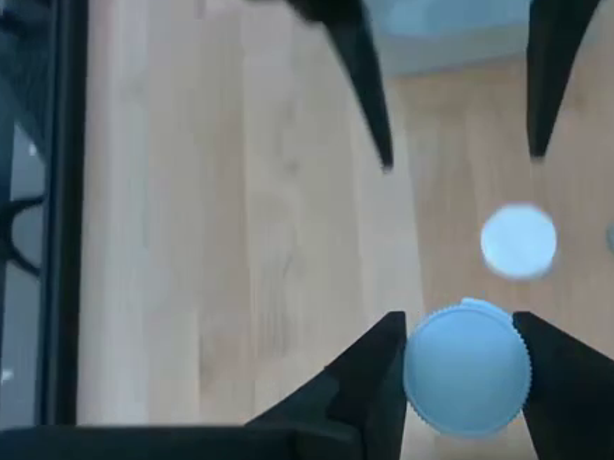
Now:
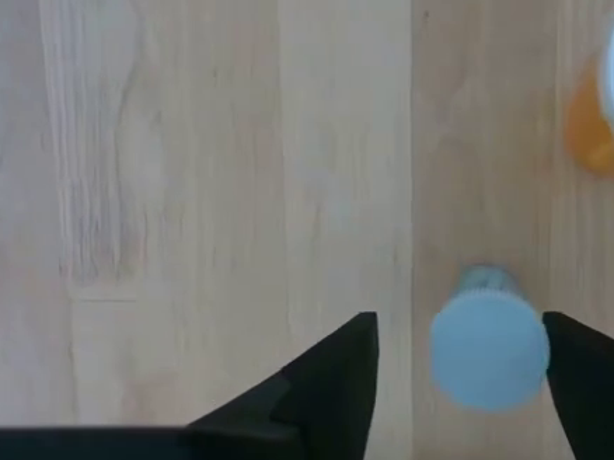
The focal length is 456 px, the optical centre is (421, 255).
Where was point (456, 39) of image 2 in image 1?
[437, 230]
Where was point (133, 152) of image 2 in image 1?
[291, 292]
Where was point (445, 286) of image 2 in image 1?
hidden
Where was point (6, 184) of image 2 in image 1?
[225, 314]
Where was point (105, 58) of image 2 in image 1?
[278, 251]
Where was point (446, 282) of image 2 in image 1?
hidden
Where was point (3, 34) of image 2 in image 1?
[230, 245]
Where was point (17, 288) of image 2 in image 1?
[227, 367]
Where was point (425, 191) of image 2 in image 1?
[430, 296]
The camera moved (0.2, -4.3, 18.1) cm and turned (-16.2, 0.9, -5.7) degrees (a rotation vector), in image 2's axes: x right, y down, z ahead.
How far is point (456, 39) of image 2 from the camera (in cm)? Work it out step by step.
Same point in image 1: (437, 230)
Lens distortion: small
With the camera's turn undone = (437, 230) rotated by (16.2, -0.9, 5.7) degrees = (440, 97)
Shift in y = 97 - 39 = 58 px
Pixels from centre = 97 - 255 = -158 px
Depth = (focal length * move down - pixels from centre * move ahead) / shift = (456 * (-4.3) - (-158) * 18.1) / 58 = (-1960.8 - (-2859.8)) / 58 = 899 / 58 = 15.5 cm
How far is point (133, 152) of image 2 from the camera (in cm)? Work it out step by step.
Same point in image 1: (291, 292)
Lens distortion: small
With the camera's turn undone = (291, 292) rotated by (16.2, -0.9, 5.7) degrees = (284, 148)
Shift in x = 284 - 133 = 151 px
Pixels from centre = 284 - 421 = -137 px
Depth = (focal length * move right - pixels from centre * move ahead) / shift = (456 * 0.2 - (-137) * 18.1) / 151 = (91.2 - (-2479.7)) / 151 = 2570.9 / 151 = 17.0 cm
